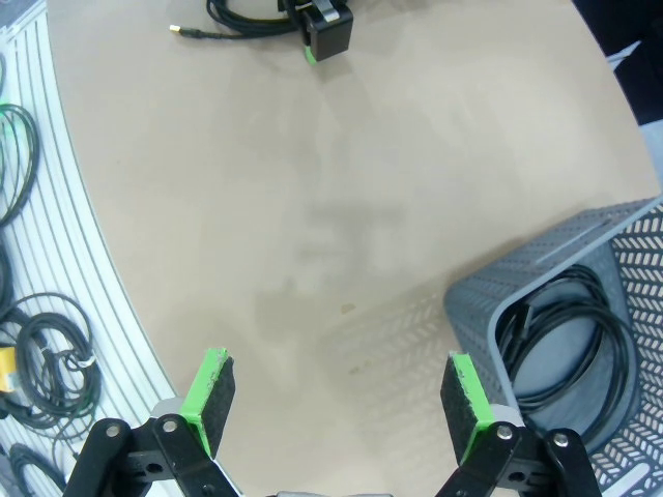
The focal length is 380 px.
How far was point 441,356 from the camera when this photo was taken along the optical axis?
335mm

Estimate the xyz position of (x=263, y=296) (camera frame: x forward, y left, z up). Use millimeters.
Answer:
(332, 60, -35)

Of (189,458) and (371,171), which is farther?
(371,171)

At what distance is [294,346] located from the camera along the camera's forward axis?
33.5cm

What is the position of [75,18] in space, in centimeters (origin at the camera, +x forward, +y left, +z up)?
(31.4, 31.3, 29.3)

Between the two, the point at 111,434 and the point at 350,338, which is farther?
the point at 350,338

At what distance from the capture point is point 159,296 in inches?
13.07

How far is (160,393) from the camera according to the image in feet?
1.584

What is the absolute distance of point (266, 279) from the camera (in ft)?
1.087

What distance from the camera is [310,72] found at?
12.61 inches

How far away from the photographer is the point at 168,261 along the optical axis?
0.331 m

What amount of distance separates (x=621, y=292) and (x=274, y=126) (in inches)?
15.90

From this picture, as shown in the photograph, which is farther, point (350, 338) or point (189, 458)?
point (350, 338)

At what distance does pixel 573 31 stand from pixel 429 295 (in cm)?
35.4

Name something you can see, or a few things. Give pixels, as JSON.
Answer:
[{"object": "coiled cable", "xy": [625, 329]}]

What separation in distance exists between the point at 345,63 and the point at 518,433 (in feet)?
1.085

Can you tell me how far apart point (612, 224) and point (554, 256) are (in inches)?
2.08

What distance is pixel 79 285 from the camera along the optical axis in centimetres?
47.8
